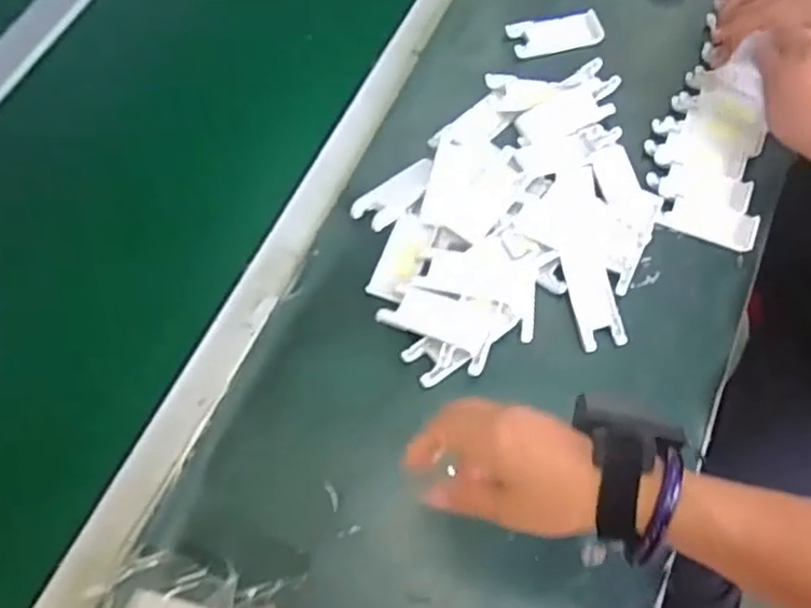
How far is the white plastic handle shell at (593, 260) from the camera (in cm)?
67.4
